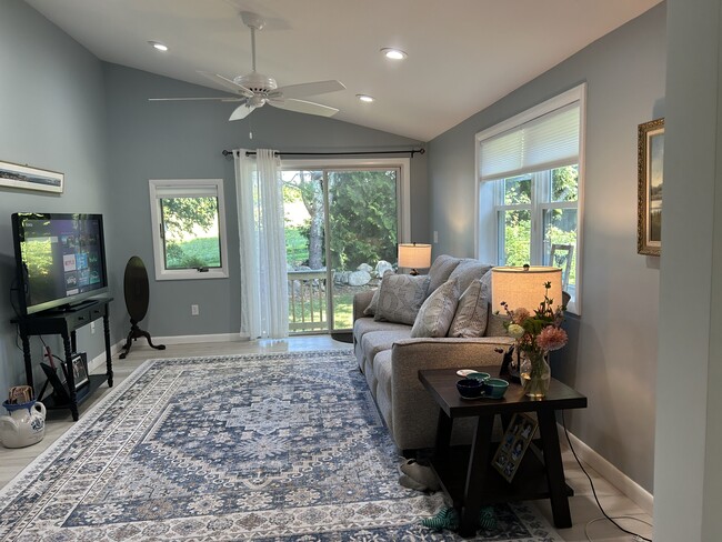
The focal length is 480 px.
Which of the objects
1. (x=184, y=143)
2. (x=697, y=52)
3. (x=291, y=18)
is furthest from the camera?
(x=184, y=143)

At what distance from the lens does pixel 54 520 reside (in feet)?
7.21

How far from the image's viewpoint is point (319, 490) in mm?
2395

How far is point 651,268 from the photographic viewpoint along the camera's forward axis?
2068 millimetres

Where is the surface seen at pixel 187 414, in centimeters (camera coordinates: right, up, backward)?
(-122, -101, -340)

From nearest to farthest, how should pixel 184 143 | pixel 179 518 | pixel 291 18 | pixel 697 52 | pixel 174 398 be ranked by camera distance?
pixel 697 52 < pixel 179 518 < pixel 291 18 < pixel 174 398 < pixel 184 143

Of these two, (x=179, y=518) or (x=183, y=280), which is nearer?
(x=179, y=518)

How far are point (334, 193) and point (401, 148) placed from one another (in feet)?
3.03

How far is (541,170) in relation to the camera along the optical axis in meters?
3.11

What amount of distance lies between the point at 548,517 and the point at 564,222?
1641 millimetres

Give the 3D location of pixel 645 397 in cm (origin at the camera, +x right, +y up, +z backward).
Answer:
(126, -56, -213)

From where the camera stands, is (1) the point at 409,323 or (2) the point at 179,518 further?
(1) the point at 409,323

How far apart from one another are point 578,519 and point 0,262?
3700 mm

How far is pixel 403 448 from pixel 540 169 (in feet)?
6.30

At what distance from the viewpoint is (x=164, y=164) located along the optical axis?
17.2ft

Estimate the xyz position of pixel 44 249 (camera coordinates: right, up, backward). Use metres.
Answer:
(-2.19, 0.15, -3.35)

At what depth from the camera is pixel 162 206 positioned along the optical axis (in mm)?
5340

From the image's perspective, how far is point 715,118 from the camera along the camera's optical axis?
0.91m

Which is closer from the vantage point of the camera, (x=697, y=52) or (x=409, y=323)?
(x=697, y=52)

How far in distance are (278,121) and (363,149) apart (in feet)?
3.28

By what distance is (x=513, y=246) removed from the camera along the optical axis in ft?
12.0

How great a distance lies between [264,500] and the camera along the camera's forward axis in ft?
7.59

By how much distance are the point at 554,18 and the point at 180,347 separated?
4.69 meters
